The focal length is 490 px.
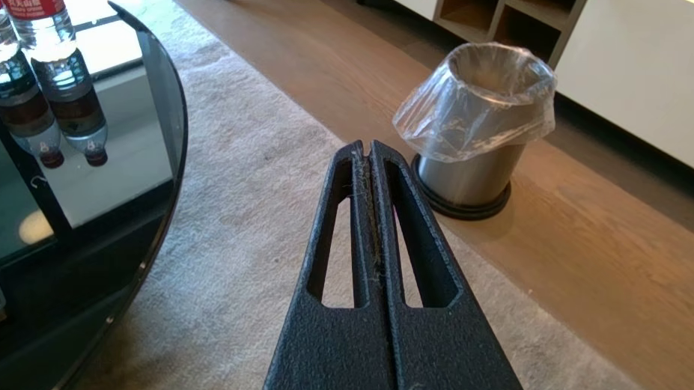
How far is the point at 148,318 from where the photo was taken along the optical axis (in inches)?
33.35

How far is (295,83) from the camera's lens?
136.1 centimetres

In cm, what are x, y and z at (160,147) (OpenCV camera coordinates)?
(-19.3, -4.8, 49.6)

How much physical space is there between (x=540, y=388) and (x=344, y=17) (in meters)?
1.26

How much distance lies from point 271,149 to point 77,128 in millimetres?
667

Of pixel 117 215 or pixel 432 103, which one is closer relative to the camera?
pixel 117 215

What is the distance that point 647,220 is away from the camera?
3.647 feet

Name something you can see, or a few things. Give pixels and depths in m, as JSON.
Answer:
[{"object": "trash bin", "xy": [478, 125], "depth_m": 0.868}]

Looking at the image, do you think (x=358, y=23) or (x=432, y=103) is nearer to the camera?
(x=432, y=103)

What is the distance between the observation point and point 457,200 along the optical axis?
3.470ft

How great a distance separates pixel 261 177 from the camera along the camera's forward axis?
3.595 feet

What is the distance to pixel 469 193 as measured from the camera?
3.395ft

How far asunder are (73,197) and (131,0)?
1.39m

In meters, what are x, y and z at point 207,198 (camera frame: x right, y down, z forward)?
(-0.302, 0.009, 1.037)

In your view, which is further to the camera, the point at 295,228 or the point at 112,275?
the point at 295,228

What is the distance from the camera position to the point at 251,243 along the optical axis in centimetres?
97.3

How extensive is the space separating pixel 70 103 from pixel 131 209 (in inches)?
7.35

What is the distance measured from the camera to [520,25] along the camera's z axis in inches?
53.51
